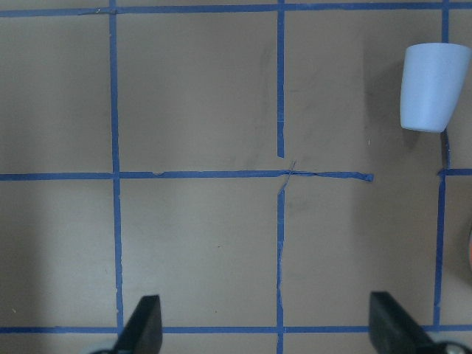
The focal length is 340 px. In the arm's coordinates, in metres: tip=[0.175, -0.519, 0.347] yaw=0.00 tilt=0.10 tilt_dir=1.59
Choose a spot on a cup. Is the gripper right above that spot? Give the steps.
Cup: pixel (435, 69)
Going straight down, the gripper lands at: (248, 216)
Offset right in the picture ~ 0.236 m
Offset up in the picture ~ 0.187 m
Picture right, in the arm's axes = (cos(yaw), sin(yaw)) = (cos(0.00), sin(0.00)) = (1.000, 0.000)
Picture up, in the arm's axes = (-sin(yaw), cos(yaw)) = (0.000, 1.000)
Move = offset right * picture right + offset up * picture up = 0.236 * (1.000, 0.000) + 0.187 * (0.000, 1.000) = (0.236, 0.187) m
Goal = tip + move = (0.175, -0.519) + (0.236, 0.187) = (0.411, -0.332) m
Length of the move = sqrt(0.236**2 + 0.187**2) = 0.301 m
Lined up (within 0.02 m)? 0.301 >= 0.02, so no
